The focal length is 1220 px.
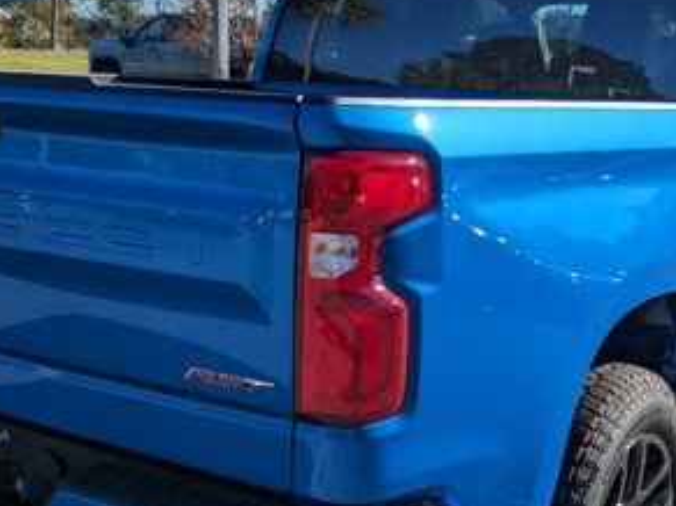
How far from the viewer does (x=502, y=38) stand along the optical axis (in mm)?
3933

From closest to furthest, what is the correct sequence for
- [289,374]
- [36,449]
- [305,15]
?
[289,374], [36,449], [305,15]

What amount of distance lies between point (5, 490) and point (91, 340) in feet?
1.74

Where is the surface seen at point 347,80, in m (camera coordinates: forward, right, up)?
(4.22, 0.03, 0.59)

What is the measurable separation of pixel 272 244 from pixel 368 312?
202mm

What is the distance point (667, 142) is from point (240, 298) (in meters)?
1.21

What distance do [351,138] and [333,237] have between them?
170 millimetres

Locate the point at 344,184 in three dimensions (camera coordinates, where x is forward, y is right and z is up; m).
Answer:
(2.06, 0.01, 0.11)

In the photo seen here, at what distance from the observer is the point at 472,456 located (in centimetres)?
230

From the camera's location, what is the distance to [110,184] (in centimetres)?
231

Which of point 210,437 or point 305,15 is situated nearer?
point 210,437

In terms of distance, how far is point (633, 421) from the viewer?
2.75m

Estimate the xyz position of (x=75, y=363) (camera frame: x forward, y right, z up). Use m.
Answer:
(2.44, -0.53, -0.22)

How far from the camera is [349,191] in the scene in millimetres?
2063

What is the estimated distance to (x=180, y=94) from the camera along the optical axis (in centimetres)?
222

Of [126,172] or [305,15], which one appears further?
[305,15]

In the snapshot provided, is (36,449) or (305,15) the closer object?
(36,449)

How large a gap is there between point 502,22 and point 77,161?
77.3 inches

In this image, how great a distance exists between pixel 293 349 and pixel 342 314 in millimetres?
110

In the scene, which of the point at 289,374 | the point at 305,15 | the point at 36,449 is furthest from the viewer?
the point at 305,15

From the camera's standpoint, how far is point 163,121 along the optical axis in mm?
2233

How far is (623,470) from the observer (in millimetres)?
2862

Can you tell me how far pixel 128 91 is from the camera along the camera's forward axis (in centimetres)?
235
